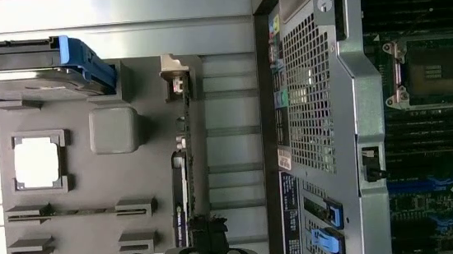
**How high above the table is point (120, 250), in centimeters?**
It's 2.7 centimetres up.

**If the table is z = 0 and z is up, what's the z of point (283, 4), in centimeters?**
Its height is 5.7 centimetres.

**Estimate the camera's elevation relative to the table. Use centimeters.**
The camera is at 34.7 centimetres.

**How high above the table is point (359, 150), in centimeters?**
It's 16.5 centimetres up.

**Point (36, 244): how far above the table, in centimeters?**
It's 3.0 centimetres up.

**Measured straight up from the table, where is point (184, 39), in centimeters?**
It's 0.0 centimetres up.

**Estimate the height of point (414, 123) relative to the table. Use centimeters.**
Its height is 1.6 centimetres.

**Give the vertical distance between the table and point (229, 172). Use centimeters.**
Its height is 0.0 centimetres.

